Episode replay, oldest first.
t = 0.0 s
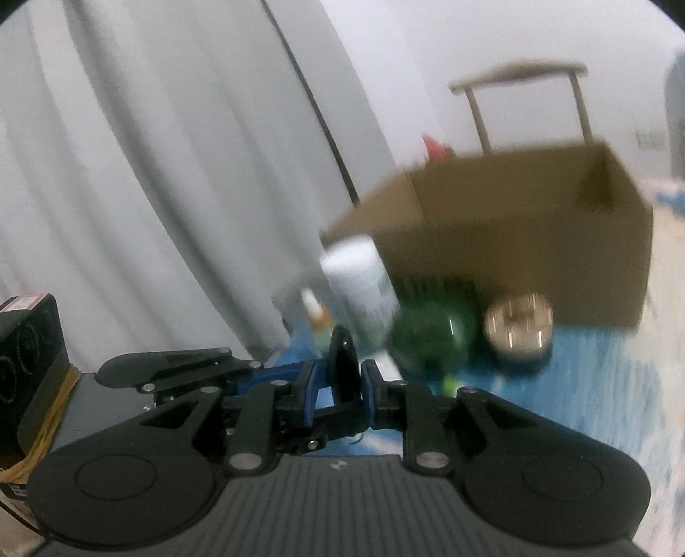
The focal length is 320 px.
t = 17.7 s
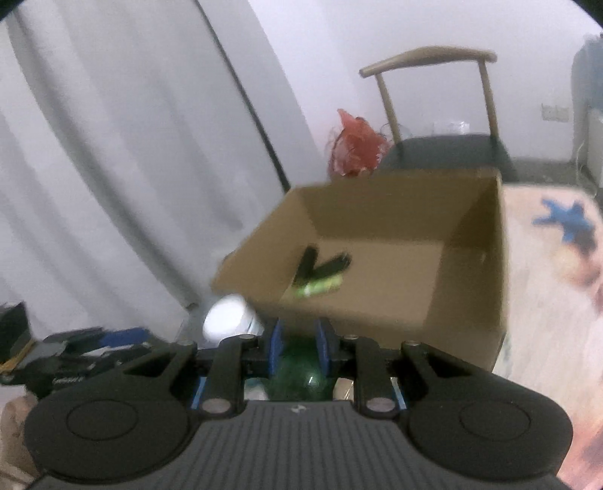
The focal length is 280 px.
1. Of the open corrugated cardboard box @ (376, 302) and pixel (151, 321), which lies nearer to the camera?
The open corrugated cardboard box @ (376, 302), by the look of it.
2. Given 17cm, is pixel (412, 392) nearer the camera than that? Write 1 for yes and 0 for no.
1
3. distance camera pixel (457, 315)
About 28.7cm from the camera.
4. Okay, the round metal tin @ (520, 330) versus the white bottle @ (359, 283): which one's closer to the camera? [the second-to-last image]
The closer one is the round metal tin.
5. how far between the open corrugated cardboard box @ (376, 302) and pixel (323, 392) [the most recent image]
Around 15.2cm, point to point.
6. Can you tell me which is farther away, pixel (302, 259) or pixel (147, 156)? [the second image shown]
It would be pixel (147, 156).
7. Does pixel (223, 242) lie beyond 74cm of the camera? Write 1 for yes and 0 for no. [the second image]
1
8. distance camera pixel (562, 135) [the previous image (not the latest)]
122.8cm from the camera.
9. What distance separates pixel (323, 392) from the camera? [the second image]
I'd estimate 24.0cm.
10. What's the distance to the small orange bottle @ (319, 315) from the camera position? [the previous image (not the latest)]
Roughly 28.0cm.
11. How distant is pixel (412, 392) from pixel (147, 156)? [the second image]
About 124.3cm, straight-line.
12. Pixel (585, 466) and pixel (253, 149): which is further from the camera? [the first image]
Pixel (253, 149) is farther.
